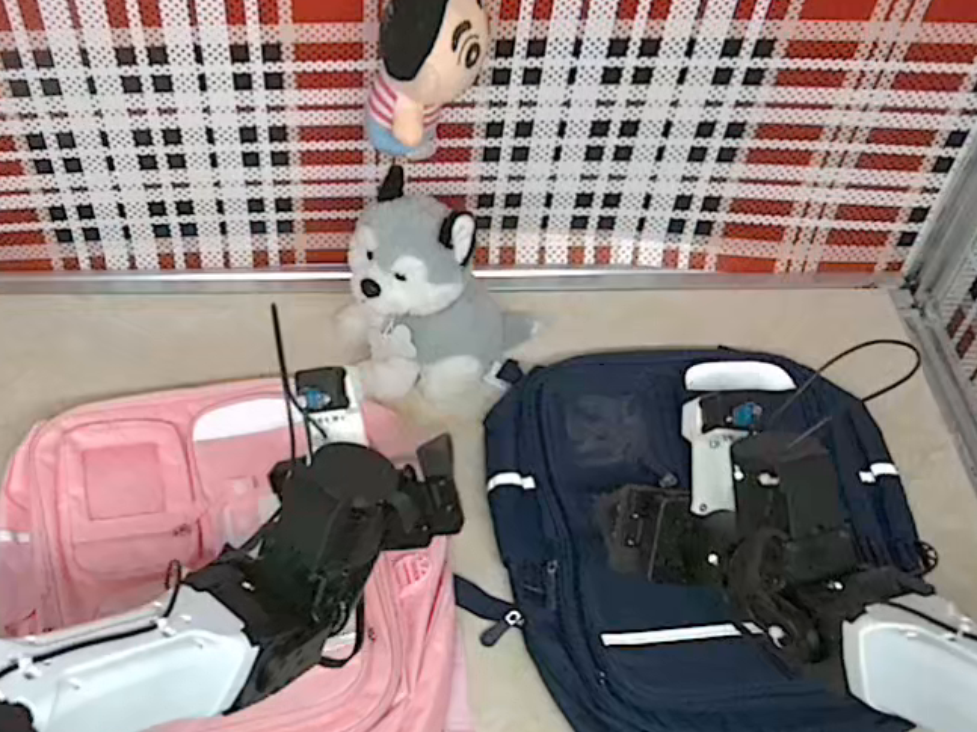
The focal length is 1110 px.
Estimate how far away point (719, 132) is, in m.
1.155
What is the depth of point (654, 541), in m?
0.817
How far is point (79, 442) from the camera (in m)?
1.001
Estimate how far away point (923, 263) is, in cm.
124.4
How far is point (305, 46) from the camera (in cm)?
106.6
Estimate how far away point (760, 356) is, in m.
1.104
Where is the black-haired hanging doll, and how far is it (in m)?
(437, 20), 0.920 m
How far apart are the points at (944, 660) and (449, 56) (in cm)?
59.3
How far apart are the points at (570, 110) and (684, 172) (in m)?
0.164
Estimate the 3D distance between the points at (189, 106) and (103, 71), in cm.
9.1
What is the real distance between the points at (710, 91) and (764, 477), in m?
0.550
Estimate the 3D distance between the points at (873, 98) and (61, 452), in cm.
86.4
